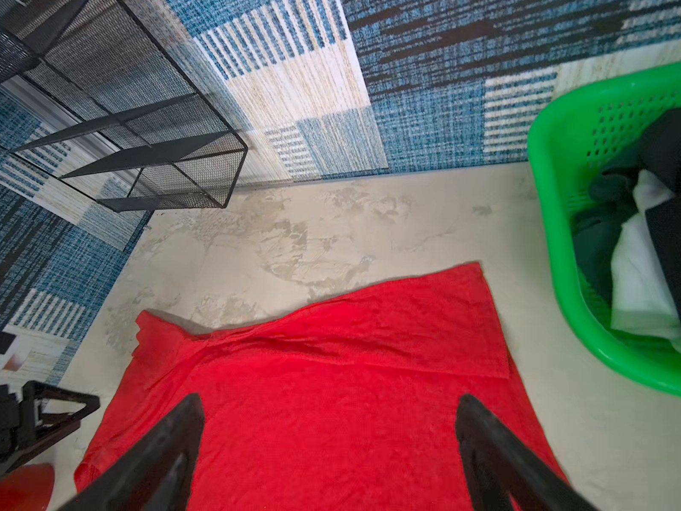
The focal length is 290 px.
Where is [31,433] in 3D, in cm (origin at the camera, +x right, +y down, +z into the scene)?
(-32.8, 17.6, 29.2)

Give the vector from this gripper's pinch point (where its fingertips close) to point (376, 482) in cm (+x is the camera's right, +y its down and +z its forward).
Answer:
(4.1, 16.4, 19.7)

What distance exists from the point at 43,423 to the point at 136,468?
43.2 centimetres

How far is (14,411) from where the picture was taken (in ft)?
0.954

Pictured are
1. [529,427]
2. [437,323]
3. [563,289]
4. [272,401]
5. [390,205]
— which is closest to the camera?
[563,289]

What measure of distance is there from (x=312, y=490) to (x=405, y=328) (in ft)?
0.630

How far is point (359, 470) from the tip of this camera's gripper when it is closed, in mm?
262

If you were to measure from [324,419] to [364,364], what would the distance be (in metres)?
0.075

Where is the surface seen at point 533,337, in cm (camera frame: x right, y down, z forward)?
(19.6, 7.8, 30.0)

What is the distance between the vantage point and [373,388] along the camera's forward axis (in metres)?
0.332

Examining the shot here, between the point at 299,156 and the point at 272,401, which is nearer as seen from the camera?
the point at 272,401

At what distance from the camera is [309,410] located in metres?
0.347

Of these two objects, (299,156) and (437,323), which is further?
(299,156)

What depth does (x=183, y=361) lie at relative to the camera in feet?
1.462

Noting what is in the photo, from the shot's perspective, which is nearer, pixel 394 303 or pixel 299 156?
pixel 394 303

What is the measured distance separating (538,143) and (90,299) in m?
0.887

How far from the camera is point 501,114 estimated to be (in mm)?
369

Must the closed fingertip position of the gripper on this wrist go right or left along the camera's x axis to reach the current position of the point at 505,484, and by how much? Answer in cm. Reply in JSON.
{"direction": "right", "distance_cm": 4.5}

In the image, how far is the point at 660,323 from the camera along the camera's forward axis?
240mm

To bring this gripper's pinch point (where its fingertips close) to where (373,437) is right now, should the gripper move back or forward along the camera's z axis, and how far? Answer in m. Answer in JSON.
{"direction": "forward", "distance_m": 0.216}

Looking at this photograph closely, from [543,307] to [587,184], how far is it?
15.3cm

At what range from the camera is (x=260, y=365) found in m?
0.399

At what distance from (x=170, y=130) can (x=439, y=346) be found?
56.9 cm

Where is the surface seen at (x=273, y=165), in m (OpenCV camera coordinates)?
(-0.132, -0.165, 0.553)

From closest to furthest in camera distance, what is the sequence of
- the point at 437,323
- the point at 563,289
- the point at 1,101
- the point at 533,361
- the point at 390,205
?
the point at 563,289
the point at 533,361
the point at 437,323
the point at 390,205
the point at 1,101

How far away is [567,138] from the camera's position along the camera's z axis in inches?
12.46

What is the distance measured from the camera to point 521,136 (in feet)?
1.268
